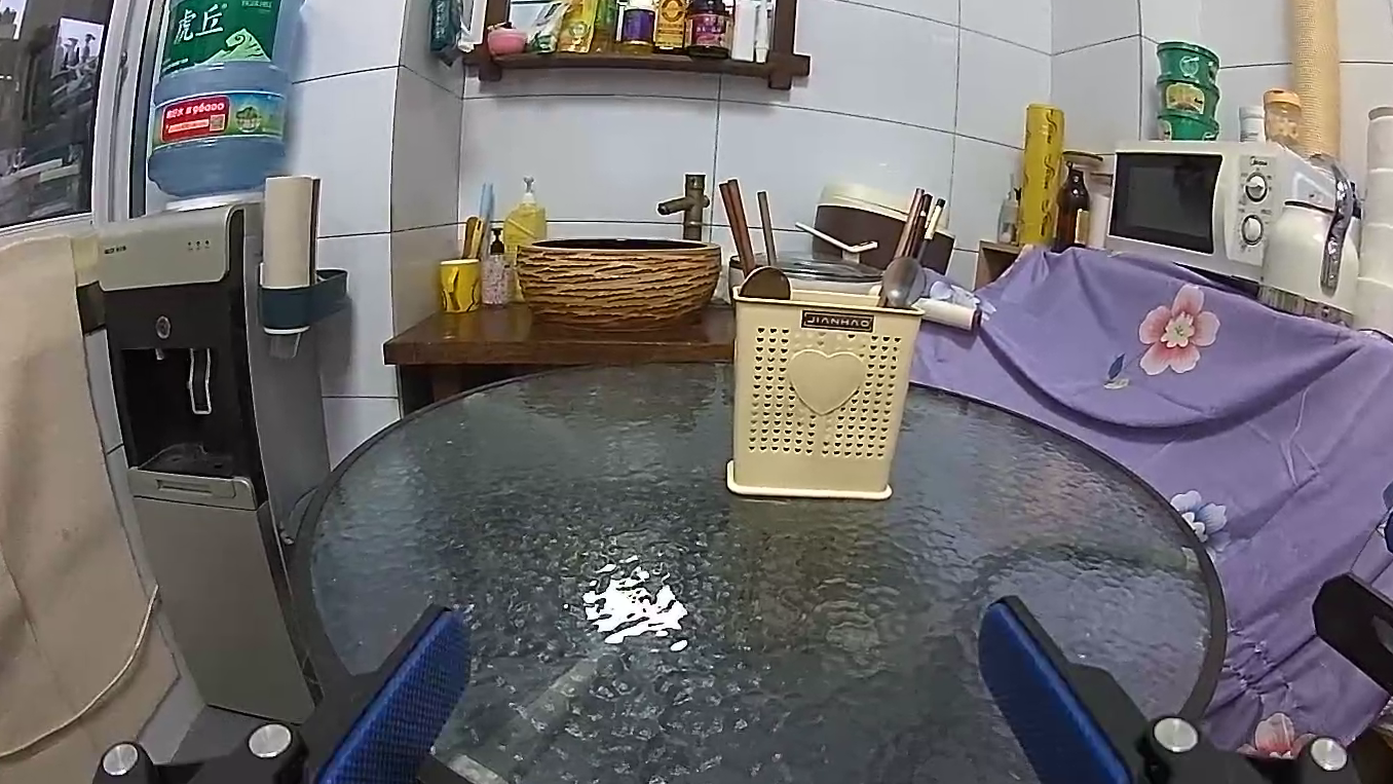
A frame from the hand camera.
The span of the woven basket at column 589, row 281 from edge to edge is 0.151 m.
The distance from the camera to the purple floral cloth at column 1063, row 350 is 1.003 m.
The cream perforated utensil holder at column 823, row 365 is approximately 0.131 m in width.
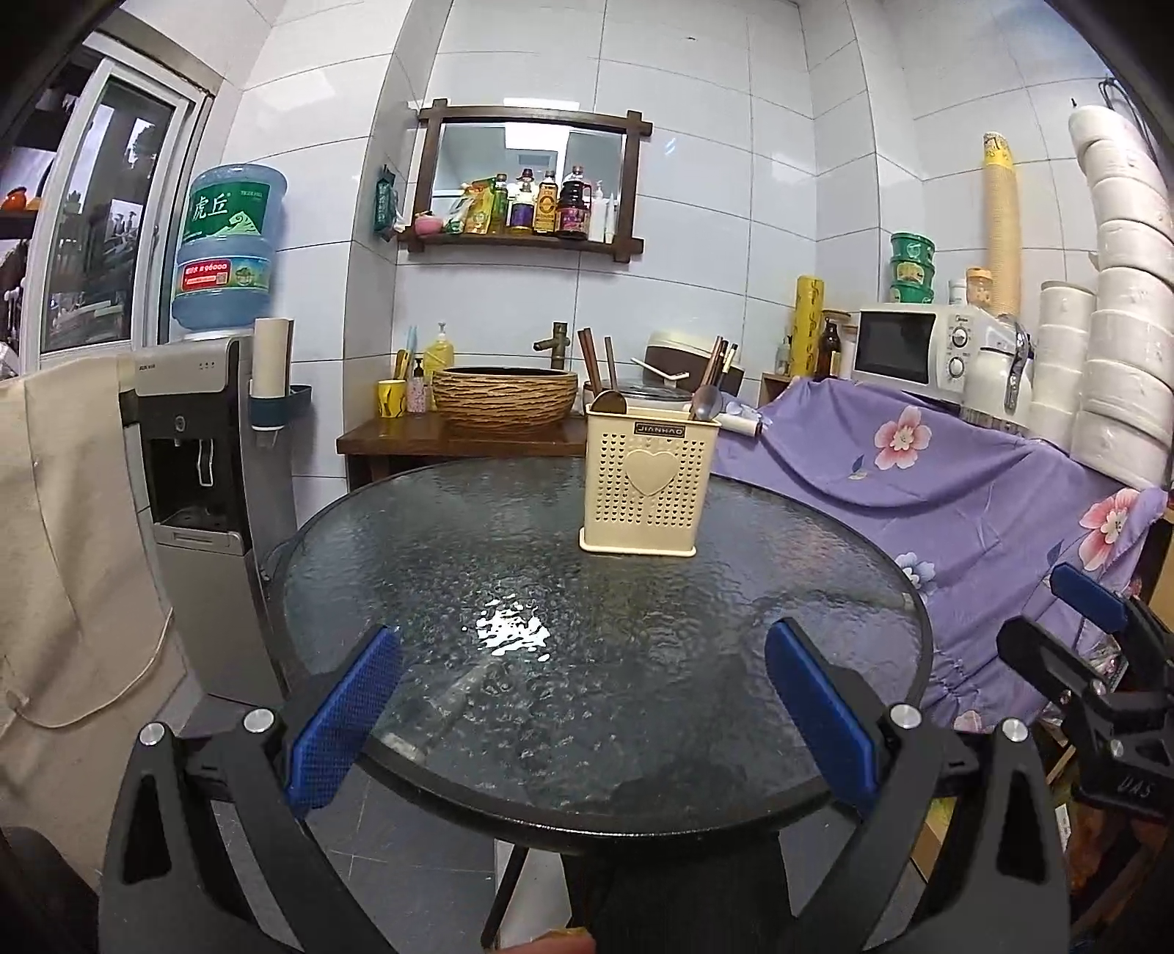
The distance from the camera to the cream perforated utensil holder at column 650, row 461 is 0.468 m.
